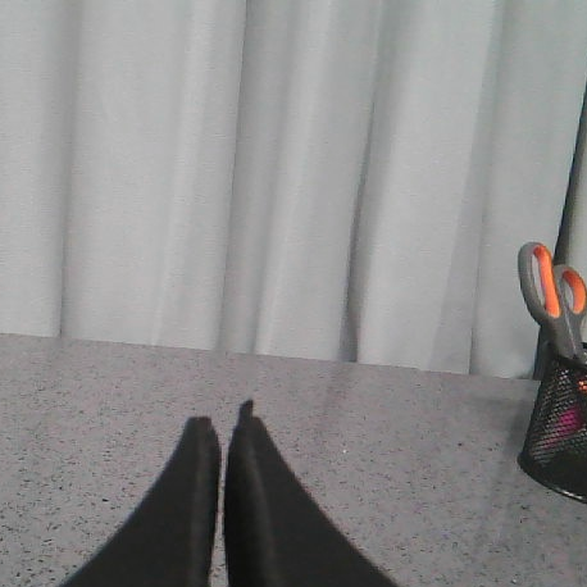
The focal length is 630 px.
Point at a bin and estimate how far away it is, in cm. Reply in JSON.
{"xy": [583, 427], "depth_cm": 44.7}
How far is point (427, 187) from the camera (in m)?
0.640
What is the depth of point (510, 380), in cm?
69.3
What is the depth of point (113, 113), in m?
0.606
